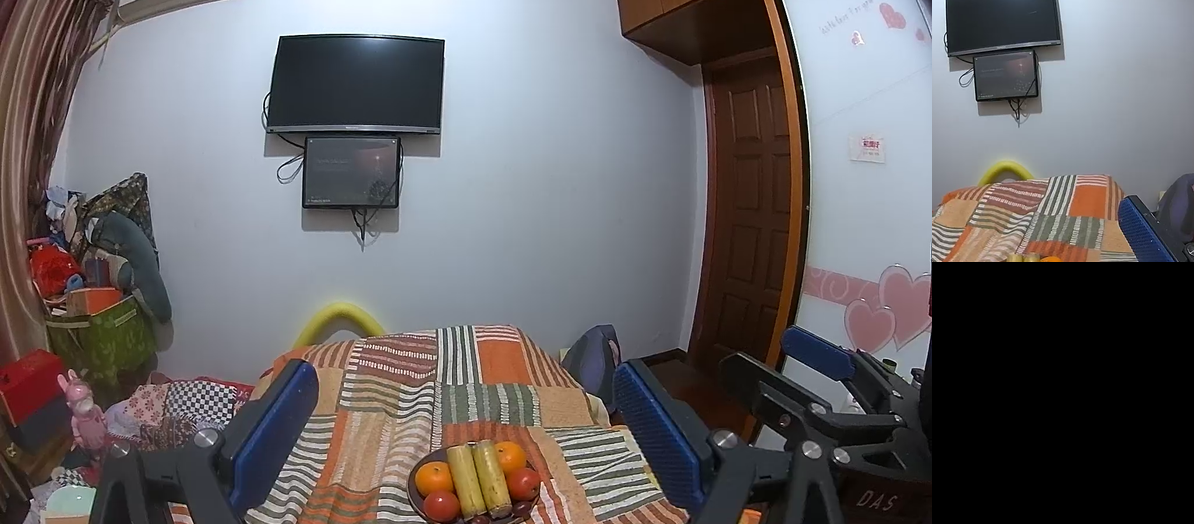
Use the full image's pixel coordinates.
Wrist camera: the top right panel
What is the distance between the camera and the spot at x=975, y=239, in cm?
53 centimetres
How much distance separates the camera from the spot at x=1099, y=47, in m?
1.33 metres
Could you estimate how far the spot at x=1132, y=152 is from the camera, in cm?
141 centimetres
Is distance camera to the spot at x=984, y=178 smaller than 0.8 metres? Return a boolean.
False
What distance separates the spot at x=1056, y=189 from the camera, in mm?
762 millimetres
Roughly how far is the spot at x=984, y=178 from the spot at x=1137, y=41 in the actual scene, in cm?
121 centimetres
